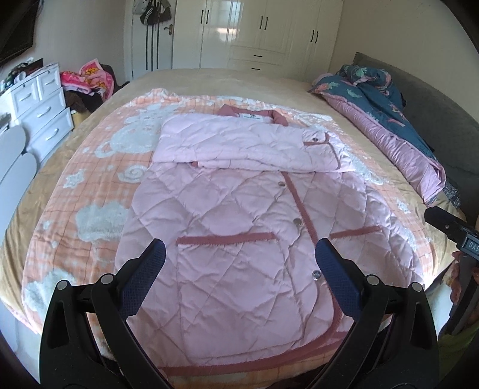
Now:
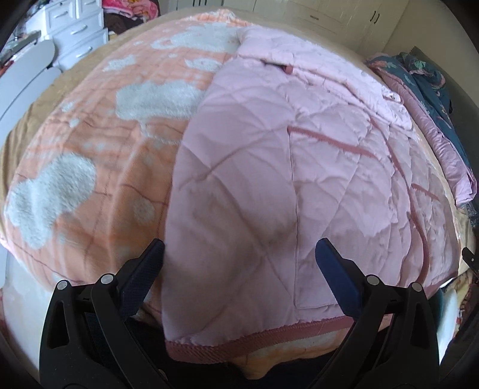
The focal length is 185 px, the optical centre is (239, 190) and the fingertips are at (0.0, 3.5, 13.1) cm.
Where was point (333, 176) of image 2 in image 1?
[206, 274]
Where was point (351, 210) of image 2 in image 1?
[221, 297]
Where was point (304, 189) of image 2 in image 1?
[182, 288]
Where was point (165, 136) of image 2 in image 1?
[107, 257]
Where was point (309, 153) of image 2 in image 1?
[188, 260]
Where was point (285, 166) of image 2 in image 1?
[170, 275]
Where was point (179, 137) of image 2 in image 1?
[114, 257]
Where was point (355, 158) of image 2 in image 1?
[235, 250]
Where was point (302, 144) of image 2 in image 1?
[184, 254]
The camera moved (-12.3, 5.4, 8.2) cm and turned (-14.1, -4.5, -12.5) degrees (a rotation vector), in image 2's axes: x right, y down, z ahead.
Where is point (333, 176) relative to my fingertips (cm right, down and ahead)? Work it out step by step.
In image 1: (206, 274)
Lens distortion: too large to triangulate
Depth by eye: about 14.9 cm
Right of the camera: about 8.4 cm
Down from the camera: about -1.2 cm
Offset = (right, down, depth) - fingertips = (8.4, -1.2, 14.9) - (0.0, 3.5, 13.1) = (8.4, -4.7, 1.8) cm
Between the fingers? no
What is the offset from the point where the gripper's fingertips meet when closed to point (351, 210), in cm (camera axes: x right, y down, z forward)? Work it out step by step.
In image 1: (221, 297)
Lens distortion: too large to triangulate
Depth by eye: about 13.7 cm
Right of the camera: about 9.6 cm
Down from the camera: about 1.7 cm
Offset = (right, down, depth) - fingertips = (9.6, 1.7, 13.7) - (0.0, 3.5, 13.1) = (9.6, -1.8, 0.6) cm
Between the fingers? no
